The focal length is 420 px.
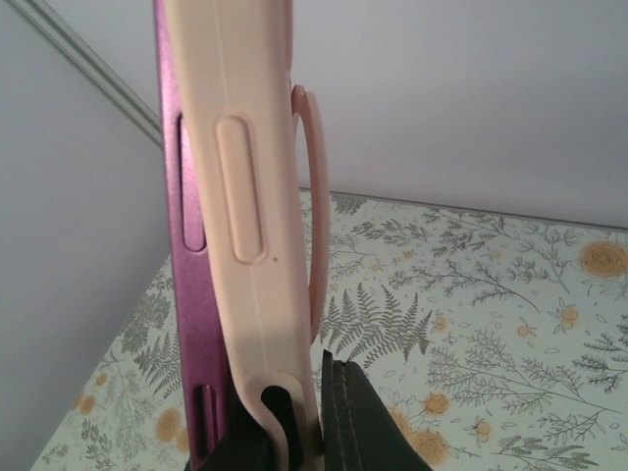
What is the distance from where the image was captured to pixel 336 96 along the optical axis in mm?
443

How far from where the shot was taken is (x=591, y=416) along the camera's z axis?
0.342 metres

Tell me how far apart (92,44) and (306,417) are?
681mm

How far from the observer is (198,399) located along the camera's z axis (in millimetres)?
63

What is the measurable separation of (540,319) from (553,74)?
0.721 ft

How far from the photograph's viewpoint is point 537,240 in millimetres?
442

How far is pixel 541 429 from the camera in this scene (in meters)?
0.352

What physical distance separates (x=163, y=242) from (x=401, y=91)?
0.548 meters

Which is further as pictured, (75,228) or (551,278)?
(75,228)

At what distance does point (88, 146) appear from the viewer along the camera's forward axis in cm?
64.6

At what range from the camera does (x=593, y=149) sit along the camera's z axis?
1.146 ft

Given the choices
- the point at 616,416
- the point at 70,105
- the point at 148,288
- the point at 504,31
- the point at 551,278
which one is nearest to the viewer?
the point at 504,31

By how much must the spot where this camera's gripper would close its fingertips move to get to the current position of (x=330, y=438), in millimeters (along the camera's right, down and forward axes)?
(3, -4, -31)

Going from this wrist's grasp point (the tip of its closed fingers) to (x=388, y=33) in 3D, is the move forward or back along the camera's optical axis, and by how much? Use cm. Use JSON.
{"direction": "forward", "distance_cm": 24.8}

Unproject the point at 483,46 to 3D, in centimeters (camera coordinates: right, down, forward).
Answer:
(12.5, -13.9, 31.4)

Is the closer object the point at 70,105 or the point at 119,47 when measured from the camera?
the point at 119,47

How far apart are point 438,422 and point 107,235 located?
578 millimetres

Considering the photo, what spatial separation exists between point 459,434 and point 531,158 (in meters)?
0.258

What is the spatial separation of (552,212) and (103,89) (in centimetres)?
63.9

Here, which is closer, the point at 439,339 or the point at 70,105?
the point at 439,339

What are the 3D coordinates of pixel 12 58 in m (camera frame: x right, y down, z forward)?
(-0.406, -0.238, 0.552)

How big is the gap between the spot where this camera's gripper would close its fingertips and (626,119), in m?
0.338

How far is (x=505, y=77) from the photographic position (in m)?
0.328

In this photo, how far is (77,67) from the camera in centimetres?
61.2

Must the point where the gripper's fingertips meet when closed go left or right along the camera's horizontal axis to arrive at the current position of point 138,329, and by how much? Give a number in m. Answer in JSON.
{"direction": "left", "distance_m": 0.277}

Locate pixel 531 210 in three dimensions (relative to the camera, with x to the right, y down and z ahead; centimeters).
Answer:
(23.3, -2.7, 45.7)

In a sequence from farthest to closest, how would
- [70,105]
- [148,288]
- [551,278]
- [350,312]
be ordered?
[148,288]
[70,105]
[350,312]
[551,278]
